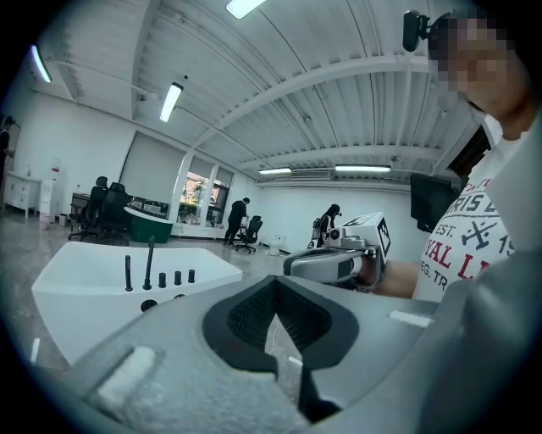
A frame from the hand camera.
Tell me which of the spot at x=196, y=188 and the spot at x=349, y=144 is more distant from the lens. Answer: the spot at x=196, y=188
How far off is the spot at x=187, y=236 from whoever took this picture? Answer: 351cm
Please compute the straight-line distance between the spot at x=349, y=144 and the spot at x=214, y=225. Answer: 457cm
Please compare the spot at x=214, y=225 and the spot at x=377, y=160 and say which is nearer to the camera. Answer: the spot at x=377, y=160
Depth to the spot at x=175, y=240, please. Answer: 303cm
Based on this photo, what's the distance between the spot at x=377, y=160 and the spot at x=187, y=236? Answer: 552cm
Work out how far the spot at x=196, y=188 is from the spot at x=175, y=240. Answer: 170cm
